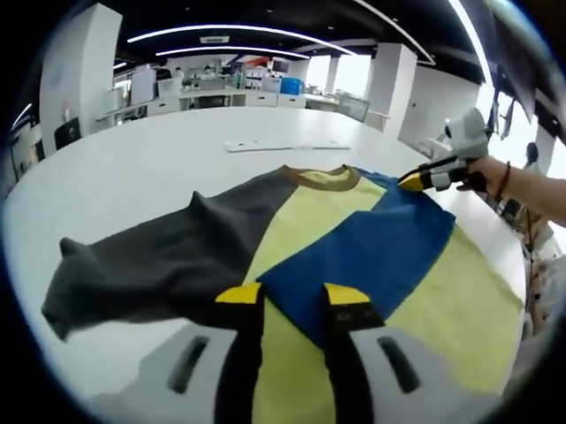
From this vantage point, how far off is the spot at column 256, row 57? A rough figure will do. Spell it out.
Sixteen feet
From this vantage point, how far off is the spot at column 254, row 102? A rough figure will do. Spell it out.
Six feet
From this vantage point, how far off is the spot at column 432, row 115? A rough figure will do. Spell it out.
Eleven feet
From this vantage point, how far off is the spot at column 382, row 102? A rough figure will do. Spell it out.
Eleven feet
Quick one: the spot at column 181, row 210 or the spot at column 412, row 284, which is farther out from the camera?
The spot at column 181, row 210
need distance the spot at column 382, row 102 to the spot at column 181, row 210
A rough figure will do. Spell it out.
Fifteen feet
